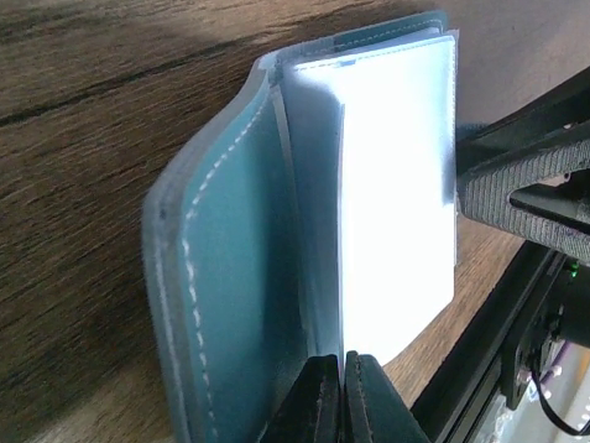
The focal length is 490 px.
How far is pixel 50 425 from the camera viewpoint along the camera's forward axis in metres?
0.09

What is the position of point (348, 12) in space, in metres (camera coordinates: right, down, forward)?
(0.014, -0.056, 0.127)

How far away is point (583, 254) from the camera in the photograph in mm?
152

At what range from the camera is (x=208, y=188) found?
8.1 cm

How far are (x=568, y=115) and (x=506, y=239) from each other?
122 mm

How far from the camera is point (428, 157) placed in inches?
5.74

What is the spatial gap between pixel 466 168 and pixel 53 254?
13.9cm

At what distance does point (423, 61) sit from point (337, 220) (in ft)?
0.19

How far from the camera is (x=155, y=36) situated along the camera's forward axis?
9.0cm

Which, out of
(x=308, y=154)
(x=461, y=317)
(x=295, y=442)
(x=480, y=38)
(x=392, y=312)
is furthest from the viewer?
(x=461, y=317)

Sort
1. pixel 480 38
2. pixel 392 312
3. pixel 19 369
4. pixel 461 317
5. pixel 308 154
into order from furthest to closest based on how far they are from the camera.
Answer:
pixel 461 317, pixel 480 38, pixel 392 312, pixel 308 154, pixel 19 369

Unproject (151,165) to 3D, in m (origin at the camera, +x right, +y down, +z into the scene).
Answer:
(-0.027, -0.011, 0.095)

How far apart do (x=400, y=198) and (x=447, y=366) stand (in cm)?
16.0

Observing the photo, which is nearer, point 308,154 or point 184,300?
point 184,300

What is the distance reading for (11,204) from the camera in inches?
3.11

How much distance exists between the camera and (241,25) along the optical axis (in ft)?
0.34

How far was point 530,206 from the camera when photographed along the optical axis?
15.8cm

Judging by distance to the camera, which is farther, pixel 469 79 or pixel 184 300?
pixel 469 79

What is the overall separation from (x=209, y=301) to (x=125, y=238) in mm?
25

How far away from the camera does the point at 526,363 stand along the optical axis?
1.093ft

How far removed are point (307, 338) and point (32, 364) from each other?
58 mm

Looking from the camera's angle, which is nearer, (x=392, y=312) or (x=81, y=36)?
(x=81, y=36)

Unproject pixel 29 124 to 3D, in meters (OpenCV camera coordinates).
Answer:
(-0.041, -0.015, 0.078)
